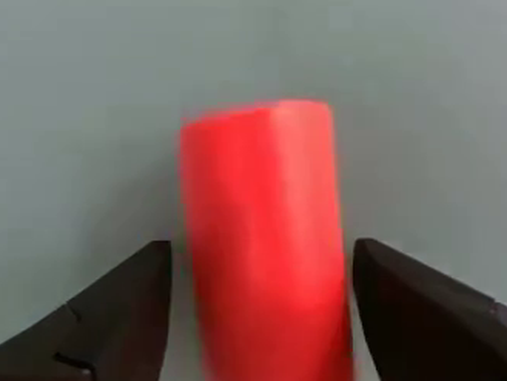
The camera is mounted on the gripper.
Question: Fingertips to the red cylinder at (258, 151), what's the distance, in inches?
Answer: 1.3

